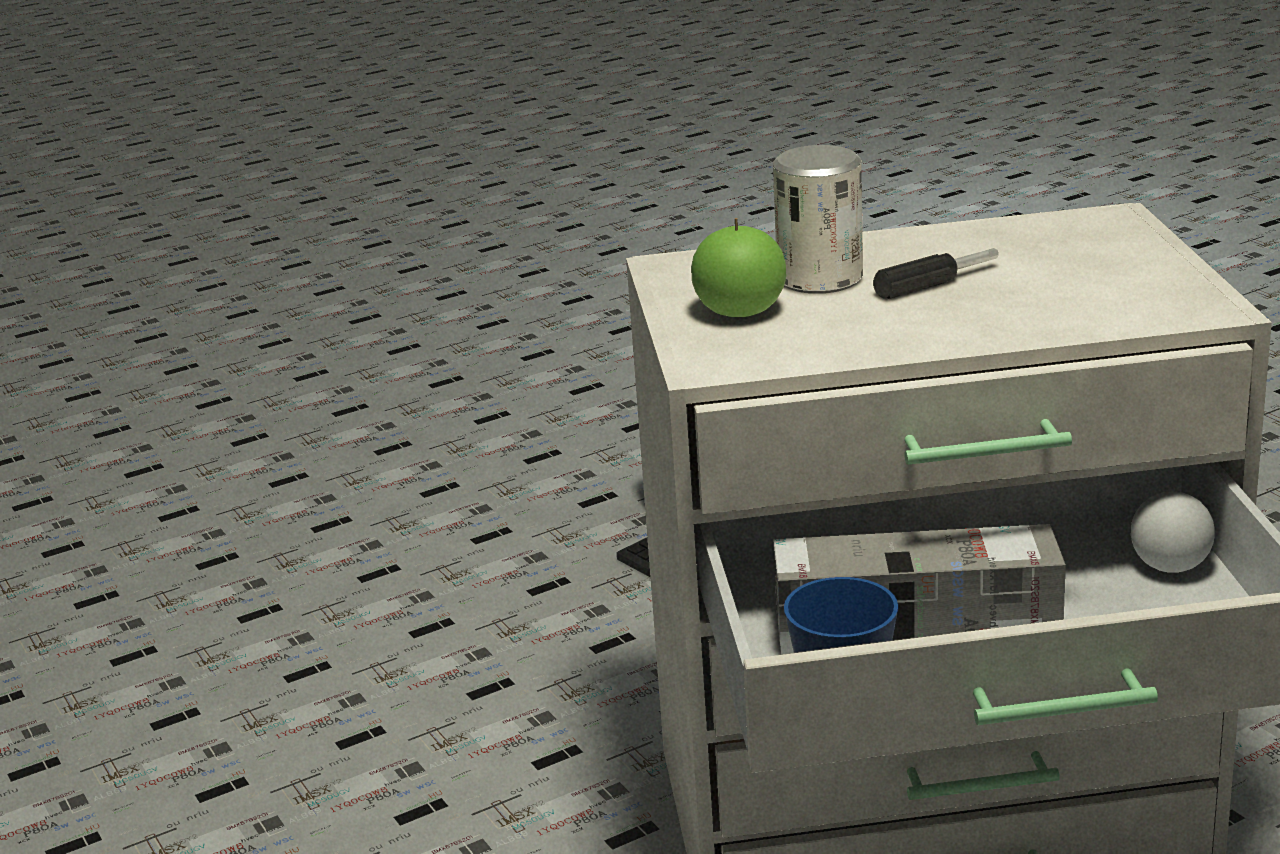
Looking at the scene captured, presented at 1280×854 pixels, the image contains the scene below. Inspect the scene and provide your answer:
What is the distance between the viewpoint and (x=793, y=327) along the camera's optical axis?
1544mm

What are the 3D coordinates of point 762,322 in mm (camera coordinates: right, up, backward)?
(101, 86, -1558)

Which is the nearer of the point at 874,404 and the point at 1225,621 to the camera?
the point at 1225,621

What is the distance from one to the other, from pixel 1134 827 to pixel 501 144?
247.2 cm

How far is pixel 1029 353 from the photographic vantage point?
1.474m

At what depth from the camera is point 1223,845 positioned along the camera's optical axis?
171.4 cm

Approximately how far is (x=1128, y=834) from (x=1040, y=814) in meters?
0.089

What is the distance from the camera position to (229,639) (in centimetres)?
220.4

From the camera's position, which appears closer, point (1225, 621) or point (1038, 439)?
point (1225, 621)

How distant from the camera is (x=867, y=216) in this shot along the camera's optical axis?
3.328 metres

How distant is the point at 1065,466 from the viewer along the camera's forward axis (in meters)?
1.509

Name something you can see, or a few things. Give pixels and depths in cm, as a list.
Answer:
- ball (1172, 531): 152.3 cm
- screwdriver (925, 272): 158.5 cm

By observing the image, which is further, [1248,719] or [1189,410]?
[1248,719]

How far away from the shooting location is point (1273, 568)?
1467 mm

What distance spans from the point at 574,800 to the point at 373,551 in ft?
1.947

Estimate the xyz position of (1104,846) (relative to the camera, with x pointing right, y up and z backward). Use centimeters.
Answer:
(41.4, -37.4, -168.3)

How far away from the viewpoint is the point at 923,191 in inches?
134.82

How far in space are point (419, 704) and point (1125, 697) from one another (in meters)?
0.940
